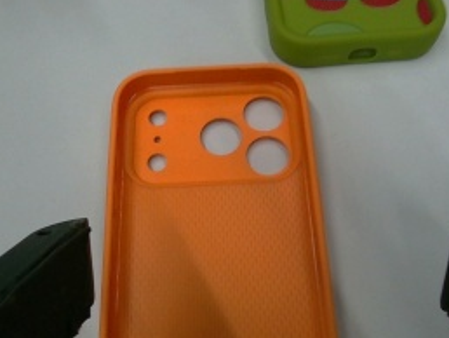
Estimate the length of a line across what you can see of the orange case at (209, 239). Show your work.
Real size ≈ 7.7 cm
Edge pixels: (107, 240), (325, 238)
Apparent size = √((325 - 107)² + (240 - 238)²) = 218 px
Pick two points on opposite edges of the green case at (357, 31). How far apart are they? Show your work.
Real size ≈ 7.0 cm
Edge pixels: (268, 31), (439, 31)
Apparent size = 439 - 268 = 171 px
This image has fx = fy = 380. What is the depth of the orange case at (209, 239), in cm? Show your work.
Distance from the camera = focal length × real size / apparent size = 380 × 7.7 / 218 = 13.4 cm
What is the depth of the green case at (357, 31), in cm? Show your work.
Distance from the camera = focal length × real size / apparent size = 380 × 7.0 / 171 = 15.6 cm
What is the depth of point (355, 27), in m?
0.159
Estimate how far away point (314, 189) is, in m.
0.136
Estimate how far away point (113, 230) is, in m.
0.137
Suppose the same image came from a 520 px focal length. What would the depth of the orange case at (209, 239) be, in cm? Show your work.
Distance from the camera = focal length × real size / apparent size = 520 × 7.7 / 218 = 18.4 cm
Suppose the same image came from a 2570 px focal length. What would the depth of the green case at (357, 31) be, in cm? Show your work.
Distance from the camera = focal length × real size / apparent size = 2570 × 7.0 / 171 = 105.2 cm
